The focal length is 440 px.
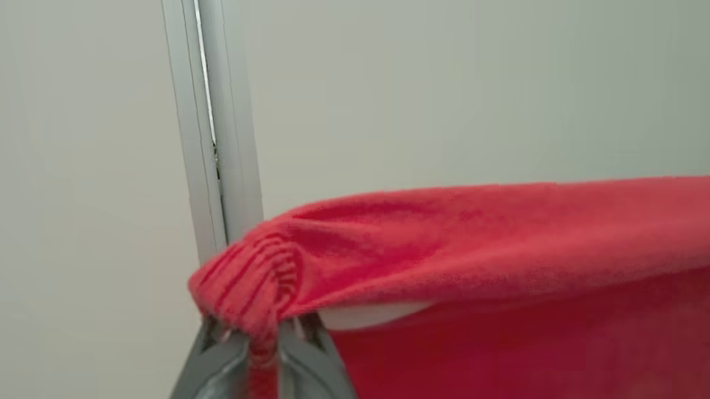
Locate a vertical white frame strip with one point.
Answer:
(217,87)

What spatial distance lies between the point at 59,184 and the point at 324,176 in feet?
0.770

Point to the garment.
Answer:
(574, 343)

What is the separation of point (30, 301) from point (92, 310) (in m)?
0.046

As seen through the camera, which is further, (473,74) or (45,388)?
(473,74)

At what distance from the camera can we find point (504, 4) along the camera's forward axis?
57.1cm

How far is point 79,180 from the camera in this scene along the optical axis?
1.035 ft

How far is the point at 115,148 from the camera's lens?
0.332 meters

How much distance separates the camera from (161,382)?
13.80 inches

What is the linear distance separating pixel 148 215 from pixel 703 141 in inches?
36.48

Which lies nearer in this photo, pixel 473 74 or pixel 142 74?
pixel 142 74

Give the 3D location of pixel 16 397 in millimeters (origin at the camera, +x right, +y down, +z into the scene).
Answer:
(-258, 151, 283)

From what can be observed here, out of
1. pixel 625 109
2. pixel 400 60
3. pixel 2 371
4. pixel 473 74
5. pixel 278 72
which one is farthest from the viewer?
pixel 625 109

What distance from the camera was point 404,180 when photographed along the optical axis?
49.9 cm

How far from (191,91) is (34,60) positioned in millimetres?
119

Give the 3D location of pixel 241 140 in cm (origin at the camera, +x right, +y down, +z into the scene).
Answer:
(-10.1, -5.3, 39.2)

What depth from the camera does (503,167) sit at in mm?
586

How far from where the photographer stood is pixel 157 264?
35.0 cm

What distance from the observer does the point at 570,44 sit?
64.6 centimetres
